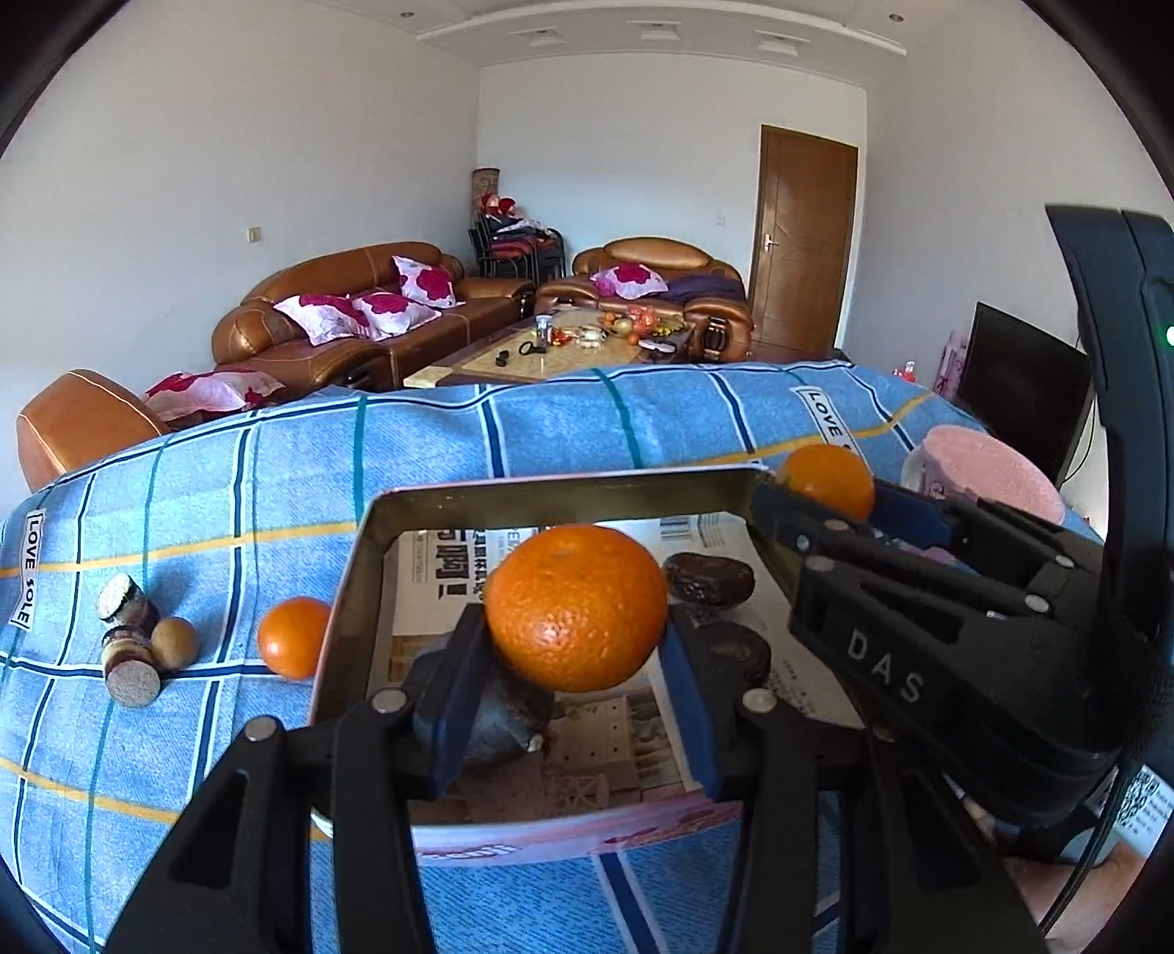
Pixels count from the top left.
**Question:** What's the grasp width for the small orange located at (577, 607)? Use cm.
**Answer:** Around 4.4 cm.

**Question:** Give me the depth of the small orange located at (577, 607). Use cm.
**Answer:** Around 9.9 cm.

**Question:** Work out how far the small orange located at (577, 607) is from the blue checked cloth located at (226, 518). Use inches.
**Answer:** Around 9.0 in.

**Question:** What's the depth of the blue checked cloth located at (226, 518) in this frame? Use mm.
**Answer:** Around 203 mm.

